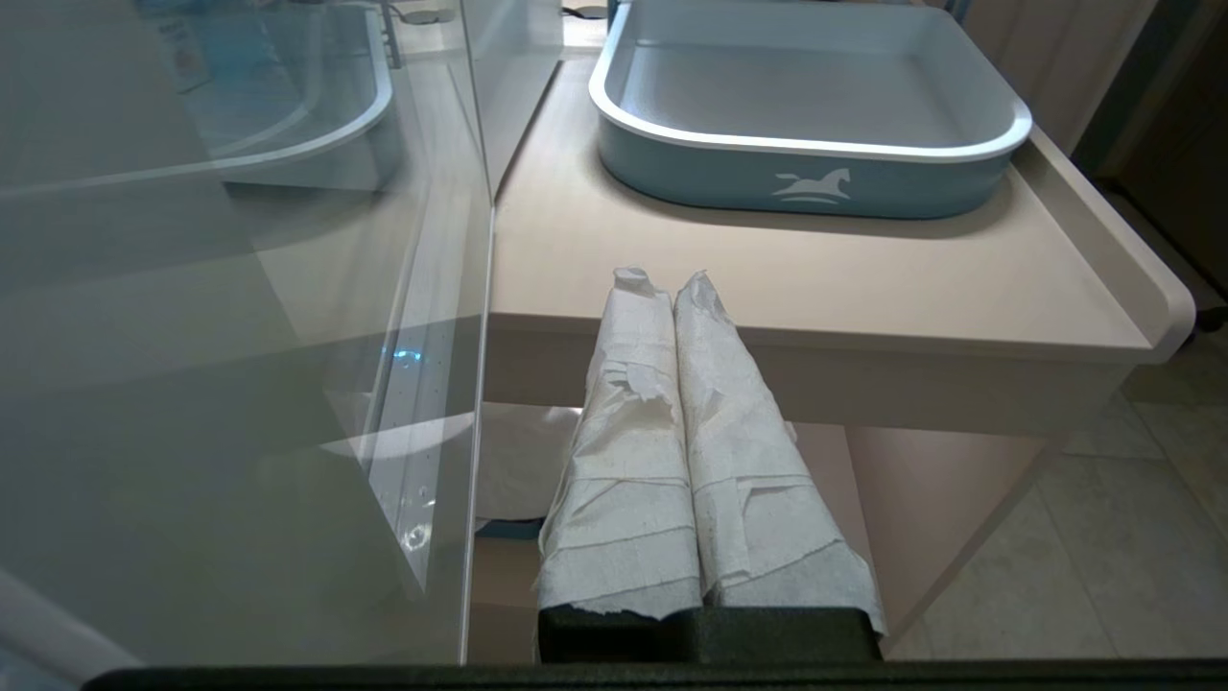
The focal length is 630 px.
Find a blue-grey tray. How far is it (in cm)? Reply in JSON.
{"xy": [806, 96], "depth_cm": 62.8}
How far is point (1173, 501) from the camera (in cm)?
131.0
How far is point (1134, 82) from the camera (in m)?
1.981
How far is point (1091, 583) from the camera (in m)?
1.198
